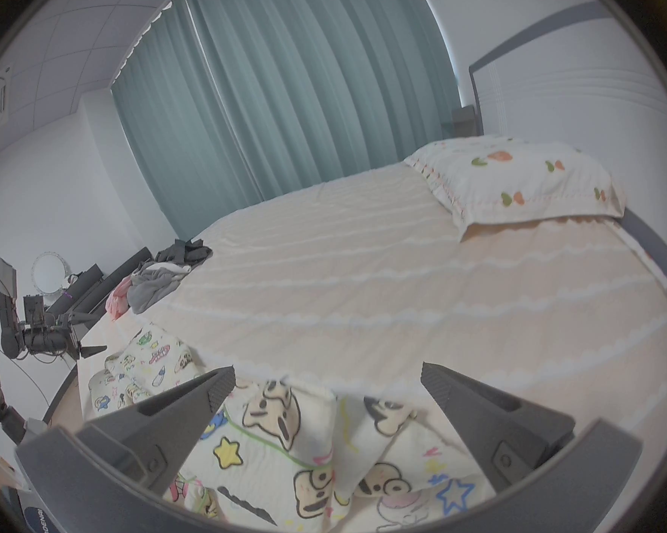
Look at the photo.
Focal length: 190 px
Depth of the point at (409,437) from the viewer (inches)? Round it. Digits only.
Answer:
4
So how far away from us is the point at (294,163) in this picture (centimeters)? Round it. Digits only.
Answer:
140
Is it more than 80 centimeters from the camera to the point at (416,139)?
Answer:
yes
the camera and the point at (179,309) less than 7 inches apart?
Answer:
no
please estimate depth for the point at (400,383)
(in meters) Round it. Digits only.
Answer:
0.14
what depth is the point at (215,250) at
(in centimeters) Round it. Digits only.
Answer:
69
